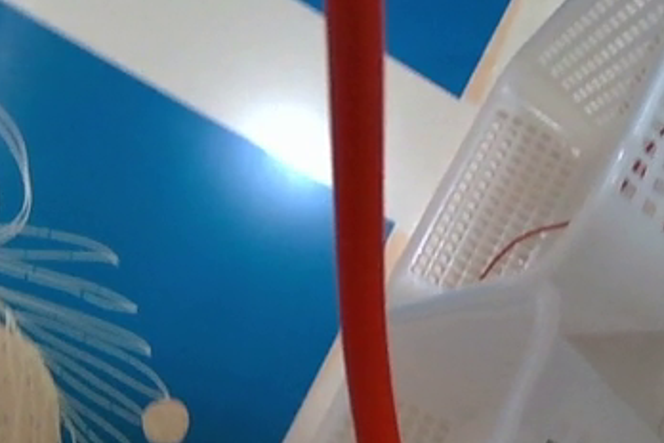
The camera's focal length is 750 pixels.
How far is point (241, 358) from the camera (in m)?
0.592
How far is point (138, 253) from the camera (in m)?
0.577
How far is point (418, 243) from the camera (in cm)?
61.8
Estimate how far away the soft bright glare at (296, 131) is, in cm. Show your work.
Physical size ≈ 5.1 cm
Edge pixels: (284, 164), (306, 107)
Apparent size = √((306 − 284)² + (164 − 107)²) = 61 px
Distance from the camera = focal length × physical size / apparent size = 750 × 5.1 / 61 = 62.7 cm
